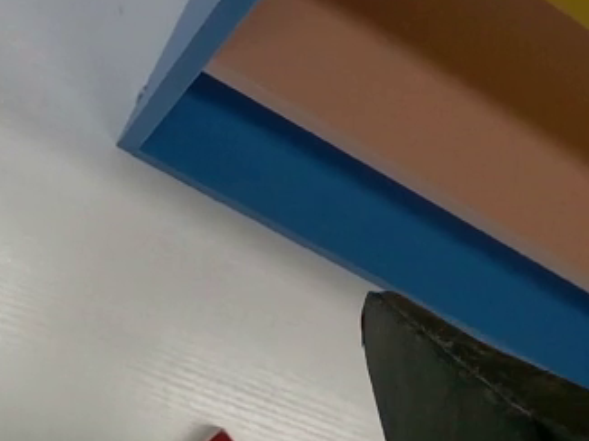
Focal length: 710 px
1. Find the real distance, not the image one, between the surface at [233, 420] and the surface at [528, 423].
(a) 17 centimetres
(b) 35 centimetres
(b)
2. The surface at [508, 159]: more than 17 centimetres from the lens or not?
(a) No
(b) Yes
(b)
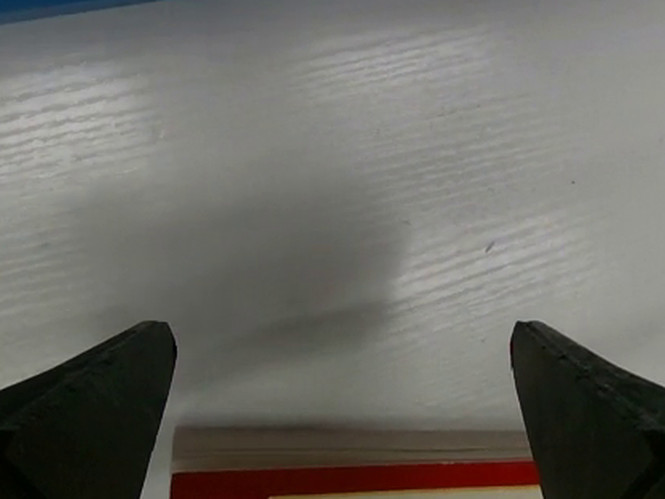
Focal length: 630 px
3. Find the real distance, not the image one, between the surface at [204, 247] and the surface at [413, 70].
(a) 1 centimetre
(b) 8 centimetres
(c) 4 centimetres
(d) 2 centimetres
(b)
4. The surface at [136, 488]: more than 8 centimetres from the lens or not?
(a) Yes
(b) No
(a)
